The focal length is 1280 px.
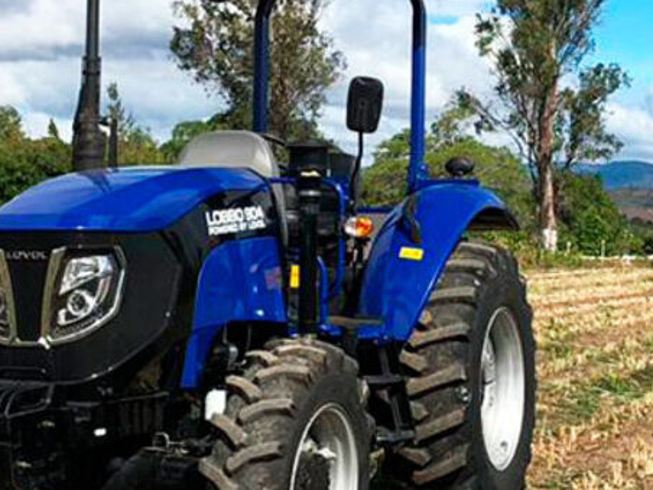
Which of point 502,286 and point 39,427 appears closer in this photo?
point 39,427

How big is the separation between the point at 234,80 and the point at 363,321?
75.3ft

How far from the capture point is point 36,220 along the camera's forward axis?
15.1 ft

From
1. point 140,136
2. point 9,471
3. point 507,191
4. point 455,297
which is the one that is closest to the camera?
point 9,471

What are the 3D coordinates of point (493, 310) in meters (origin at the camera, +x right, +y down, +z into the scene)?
(0.78, 0.30, 6.04)

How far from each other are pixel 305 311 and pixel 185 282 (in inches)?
29.5

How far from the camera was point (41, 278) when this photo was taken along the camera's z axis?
15.0ft

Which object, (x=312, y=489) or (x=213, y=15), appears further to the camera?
(x=213, y=15)

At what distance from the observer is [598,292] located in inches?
860

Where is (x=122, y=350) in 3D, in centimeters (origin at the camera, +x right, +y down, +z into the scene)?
(-73, 38, 453)

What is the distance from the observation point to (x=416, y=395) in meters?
5.58

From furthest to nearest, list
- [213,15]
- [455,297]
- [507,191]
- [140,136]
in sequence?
[140,136] → [507,191] → [213,15] → [455,297]

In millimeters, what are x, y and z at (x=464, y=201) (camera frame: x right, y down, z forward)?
(666, -210, 6225)

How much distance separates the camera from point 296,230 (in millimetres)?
5352

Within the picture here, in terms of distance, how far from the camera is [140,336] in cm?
456

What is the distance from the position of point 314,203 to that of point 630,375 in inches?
278

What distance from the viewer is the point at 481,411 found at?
19.9 feet

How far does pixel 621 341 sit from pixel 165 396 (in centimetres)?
1007

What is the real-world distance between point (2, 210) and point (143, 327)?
733 millimetres

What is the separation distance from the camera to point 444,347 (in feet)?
18.6

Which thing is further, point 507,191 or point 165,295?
point 507,191

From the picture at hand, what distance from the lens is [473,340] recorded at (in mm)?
5746

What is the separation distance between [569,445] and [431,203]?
2.74 m
